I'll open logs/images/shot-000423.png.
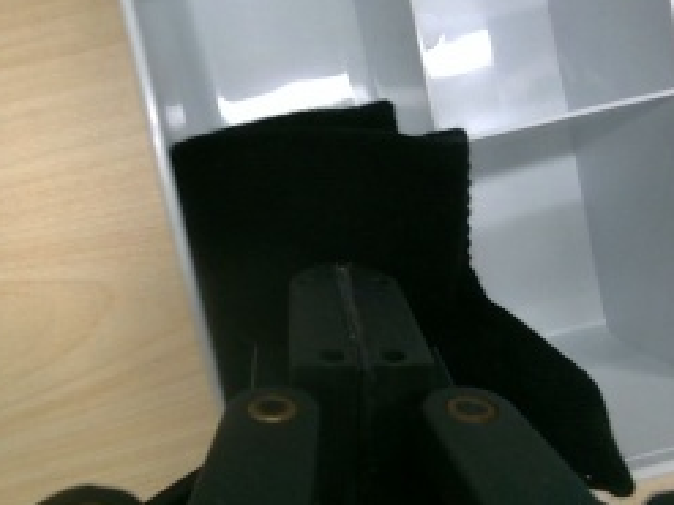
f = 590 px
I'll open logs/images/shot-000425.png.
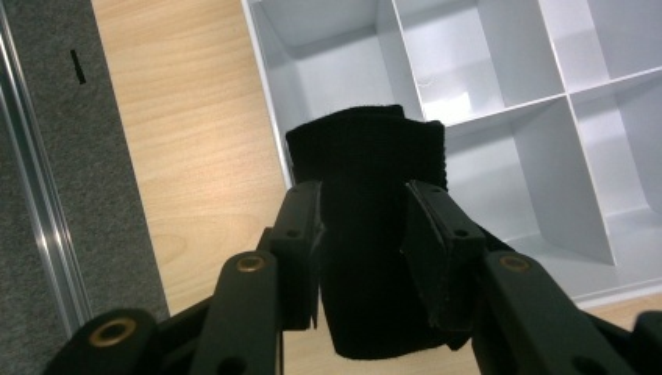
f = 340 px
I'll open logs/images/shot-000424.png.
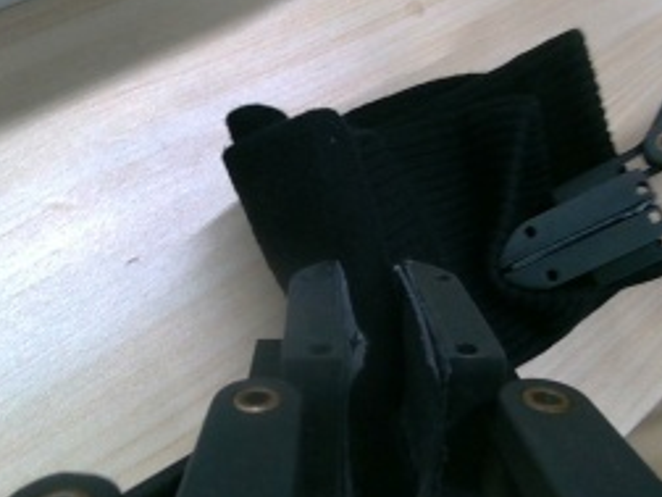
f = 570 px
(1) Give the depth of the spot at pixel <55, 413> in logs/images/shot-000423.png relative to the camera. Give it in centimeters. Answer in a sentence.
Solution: It's roughly 18.9 cm from the lens.
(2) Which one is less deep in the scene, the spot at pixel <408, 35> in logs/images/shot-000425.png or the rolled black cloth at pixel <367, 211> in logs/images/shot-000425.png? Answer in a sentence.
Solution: The rolled black cloth at pixel <367, 211> in logs/images/shot-000425.png is the nearer one.
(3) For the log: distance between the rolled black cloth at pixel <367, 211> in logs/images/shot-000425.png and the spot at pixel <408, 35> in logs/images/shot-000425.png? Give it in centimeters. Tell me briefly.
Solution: 15.3 cm
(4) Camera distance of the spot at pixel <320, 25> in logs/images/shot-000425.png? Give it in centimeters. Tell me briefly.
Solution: Roughly 18.7 cm from the viewpoint.
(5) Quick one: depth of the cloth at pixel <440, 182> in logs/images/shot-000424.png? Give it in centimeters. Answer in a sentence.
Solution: It's 14.4 cm away.
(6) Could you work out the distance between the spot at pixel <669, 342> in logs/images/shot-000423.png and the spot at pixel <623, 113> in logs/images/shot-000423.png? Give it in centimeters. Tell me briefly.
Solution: 6.7 cm or so.
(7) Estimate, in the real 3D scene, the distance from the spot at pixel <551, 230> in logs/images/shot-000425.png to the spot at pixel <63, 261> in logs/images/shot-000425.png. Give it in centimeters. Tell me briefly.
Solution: 110.1 cm
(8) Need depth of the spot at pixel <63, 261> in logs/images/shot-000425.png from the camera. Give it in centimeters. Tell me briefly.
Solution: Somewhere near 88.8 cm.
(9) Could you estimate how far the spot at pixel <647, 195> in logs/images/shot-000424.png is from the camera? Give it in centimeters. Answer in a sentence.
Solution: The depth is 13.6 cm.
